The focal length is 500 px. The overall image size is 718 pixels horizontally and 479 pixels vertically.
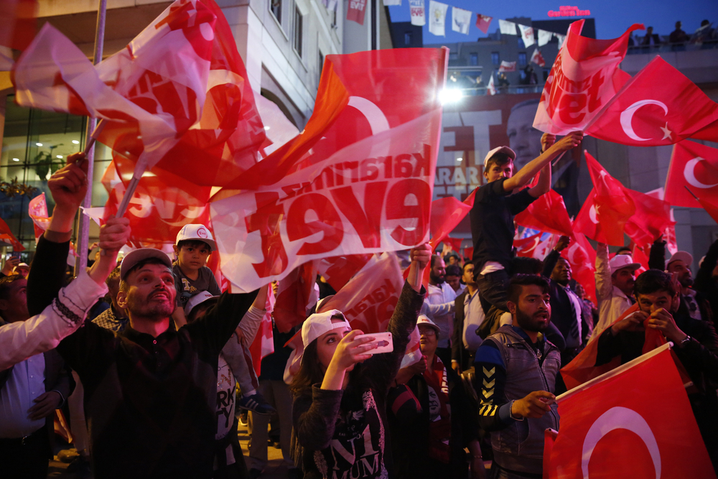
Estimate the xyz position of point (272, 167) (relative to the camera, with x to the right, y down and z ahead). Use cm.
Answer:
(-47, -39, 271)

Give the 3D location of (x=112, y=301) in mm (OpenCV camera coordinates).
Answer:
(-1909, 484, 3867)

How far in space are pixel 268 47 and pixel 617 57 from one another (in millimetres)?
12594

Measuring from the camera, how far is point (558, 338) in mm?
3734

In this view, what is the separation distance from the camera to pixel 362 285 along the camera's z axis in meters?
3.29

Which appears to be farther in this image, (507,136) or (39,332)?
(507,136)

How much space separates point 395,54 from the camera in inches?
114

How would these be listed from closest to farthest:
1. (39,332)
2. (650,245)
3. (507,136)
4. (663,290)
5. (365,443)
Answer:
(39,332) → (365,443) → (663,290) → (650,245) → (507,136)

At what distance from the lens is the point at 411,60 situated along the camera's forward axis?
2.87m

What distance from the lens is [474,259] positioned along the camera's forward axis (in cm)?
403

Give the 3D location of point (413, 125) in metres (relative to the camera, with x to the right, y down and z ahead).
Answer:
(0.30, -0.63, 2.77)

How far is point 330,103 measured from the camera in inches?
112

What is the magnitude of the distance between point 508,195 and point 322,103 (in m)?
1.78

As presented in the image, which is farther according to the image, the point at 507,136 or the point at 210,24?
the point at 507,136

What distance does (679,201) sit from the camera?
474 centimetres

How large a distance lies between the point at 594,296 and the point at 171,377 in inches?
250

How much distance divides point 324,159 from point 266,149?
0.54m

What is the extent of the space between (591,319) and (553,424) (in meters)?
3.77

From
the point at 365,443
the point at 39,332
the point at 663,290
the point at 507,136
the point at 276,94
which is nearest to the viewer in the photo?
the point at 39,332

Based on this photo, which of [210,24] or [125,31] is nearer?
[210,24]

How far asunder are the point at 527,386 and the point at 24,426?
2987mm

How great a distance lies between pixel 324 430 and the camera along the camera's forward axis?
7.61 feet

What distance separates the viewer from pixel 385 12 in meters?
32.6
